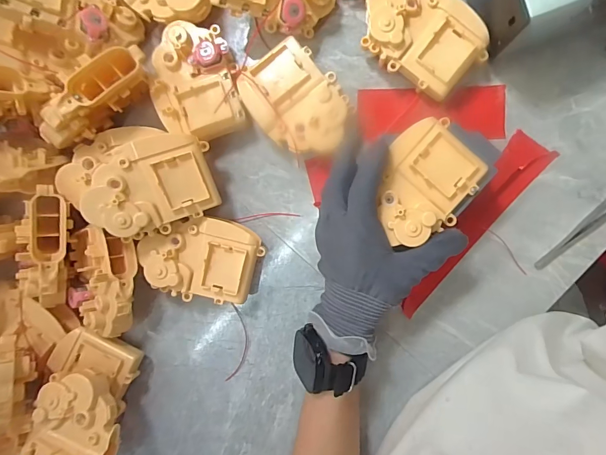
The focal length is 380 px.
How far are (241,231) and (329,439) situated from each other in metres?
0.182

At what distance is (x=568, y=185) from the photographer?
31.6 cm

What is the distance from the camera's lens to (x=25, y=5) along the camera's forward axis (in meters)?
0.294

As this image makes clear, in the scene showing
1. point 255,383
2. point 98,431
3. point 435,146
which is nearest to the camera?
point 435,146

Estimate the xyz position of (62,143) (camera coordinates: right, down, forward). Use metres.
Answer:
(-0.195, -0.068, 0.325)

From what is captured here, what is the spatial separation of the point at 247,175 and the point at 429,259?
180mm

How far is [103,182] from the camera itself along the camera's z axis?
29.5 centimetres

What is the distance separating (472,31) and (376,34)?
78 millimetres

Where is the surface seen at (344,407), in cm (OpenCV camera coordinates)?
(3.4, 14.7, 30.4)

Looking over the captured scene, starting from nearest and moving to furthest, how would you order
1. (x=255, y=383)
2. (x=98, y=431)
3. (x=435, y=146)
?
(x=435, y=146)
(x=98, y=431)
(x=255, y=383)

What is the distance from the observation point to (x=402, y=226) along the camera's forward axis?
277mm

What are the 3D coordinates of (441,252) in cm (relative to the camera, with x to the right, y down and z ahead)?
(10.5, 1.9, 27.5)

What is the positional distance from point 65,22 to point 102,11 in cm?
3.0

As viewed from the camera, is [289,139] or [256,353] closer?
[289,139]

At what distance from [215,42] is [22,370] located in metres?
0.302

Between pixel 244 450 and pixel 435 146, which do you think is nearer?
pixel 435 146

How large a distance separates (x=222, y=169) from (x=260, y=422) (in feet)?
0.795

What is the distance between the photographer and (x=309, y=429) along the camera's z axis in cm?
30.6

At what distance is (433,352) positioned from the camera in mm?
342

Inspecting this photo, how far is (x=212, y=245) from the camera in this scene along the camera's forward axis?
0.323 meters

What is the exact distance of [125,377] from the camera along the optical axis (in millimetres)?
344

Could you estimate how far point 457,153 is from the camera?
273 mm

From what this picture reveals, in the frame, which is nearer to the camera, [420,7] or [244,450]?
[420,7]
